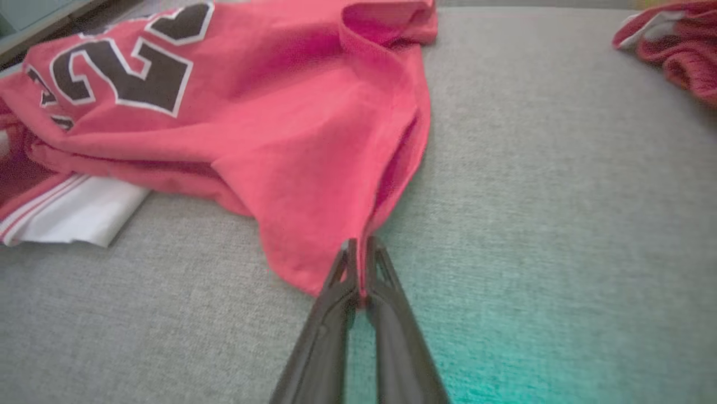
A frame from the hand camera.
**Question:** How far apart are the spot at (483, 223) and the spot at (91, 47) in real space, point to point?
A) 219 mm
B) 91 mm
C) 141 mm
**Answer:** A

**Question:** How far apart are the spot at (460, 66) and the spot at (134, 101) in real space, point to point?
A) 72 mm
B) 115 mm
C) 186 mm
**Answer:** C

**Question:** How far apart are the spot at (518, 64) and the spot at (65, 307) in real space, point to point?
A) 113 mm
B) 419 mm
C) 175 mm
D) 271 mm
**Answer:** D

**Question:** What depth does the camera see the spot at (134, 101) at?
A) 339 mm
B) 137 mm
C) 216 mm
**Answer:** B

